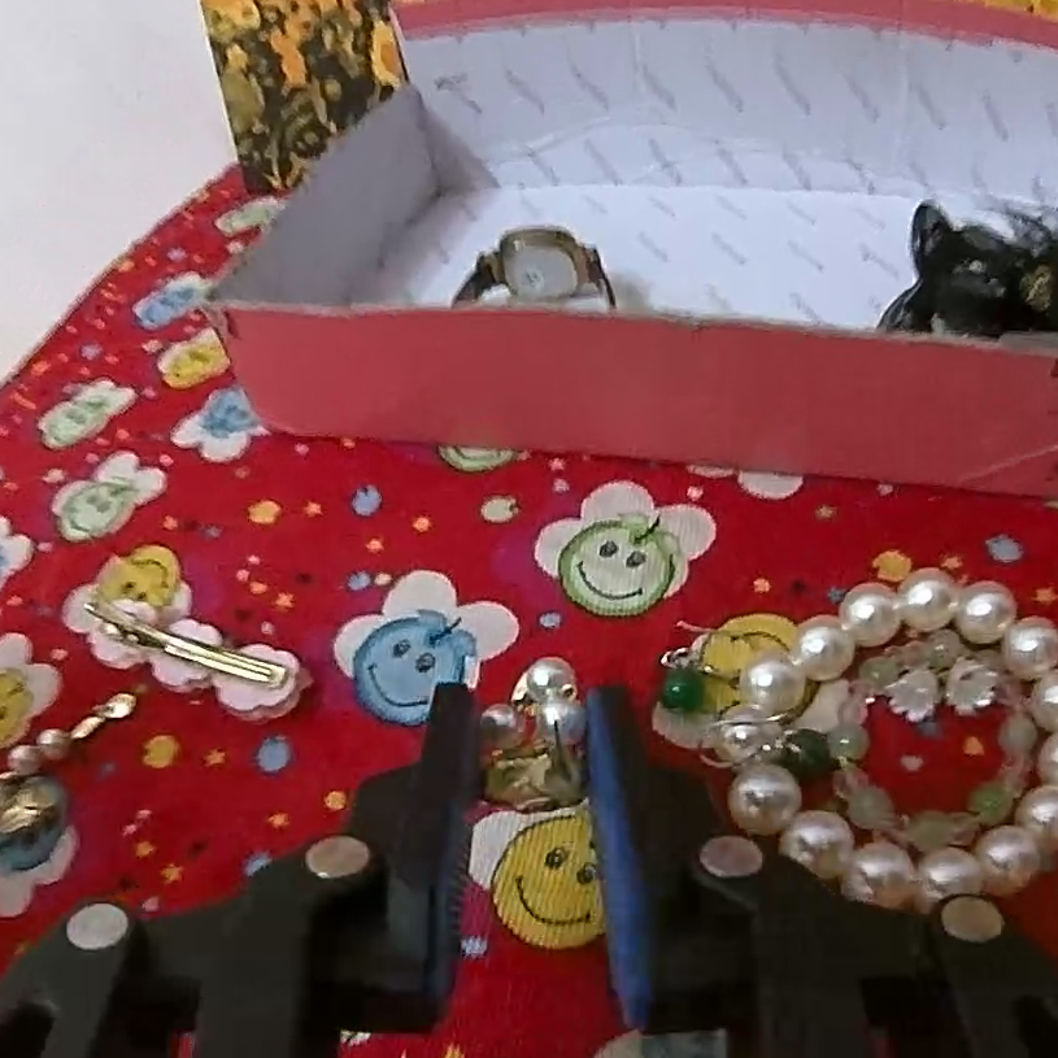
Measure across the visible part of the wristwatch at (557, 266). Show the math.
Real size ≈ 4.1 cm
Edges: (475, 263), (603, 268)
Size in pixels = √((603 - 475)² + (268 - 263)²) = 128 px
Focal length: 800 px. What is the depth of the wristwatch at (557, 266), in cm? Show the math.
Distance = focal length × real size / size in pixels = 800 × 4.1 / 128 = 25.6 cm
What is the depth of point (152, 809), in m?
0.158
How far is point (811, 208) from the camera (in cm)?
28.2
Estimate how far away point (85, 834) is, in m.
0.154
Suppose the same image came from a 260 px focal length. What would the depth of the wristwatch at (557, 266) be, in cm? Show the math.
Distance = focal length × real size / size in pixels = 260 × 4.1 / 128 = 8.3 cm
